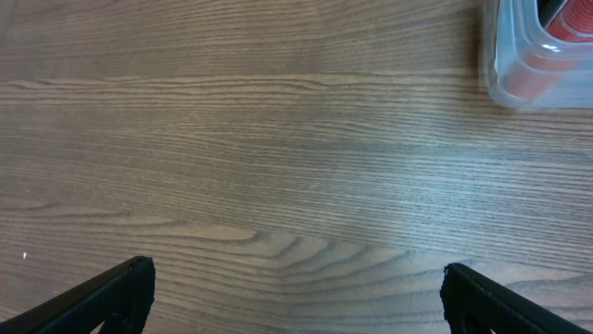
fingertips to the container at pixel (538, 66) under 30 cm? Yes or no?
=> yes
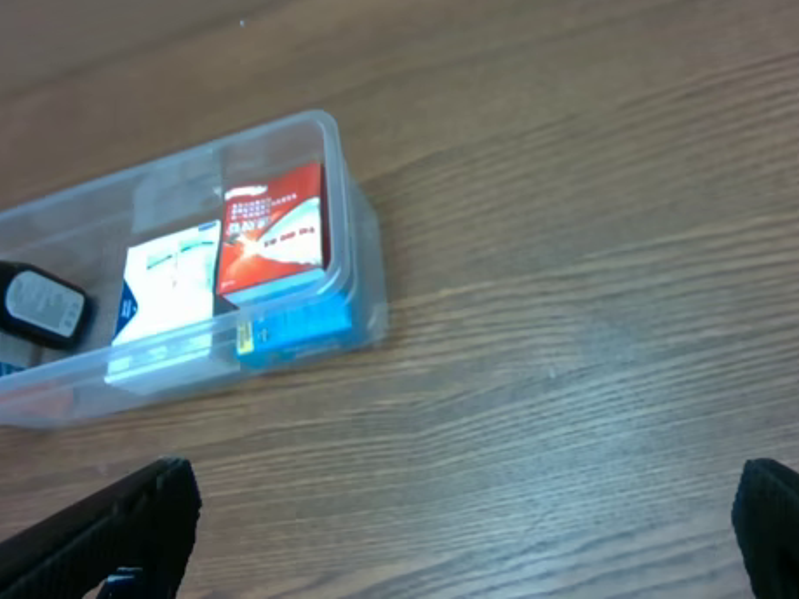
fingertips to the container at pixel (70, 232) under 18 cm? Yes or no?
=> no
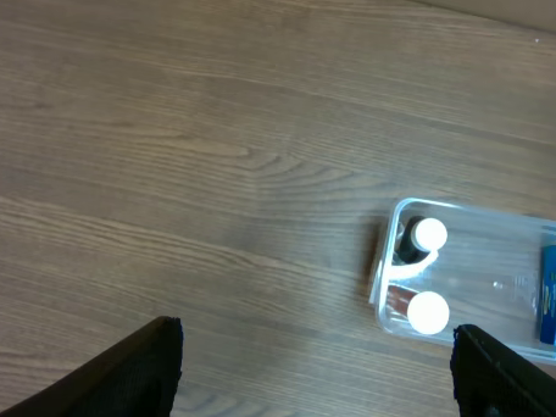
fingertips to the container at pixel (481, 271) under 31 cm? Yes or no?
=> no
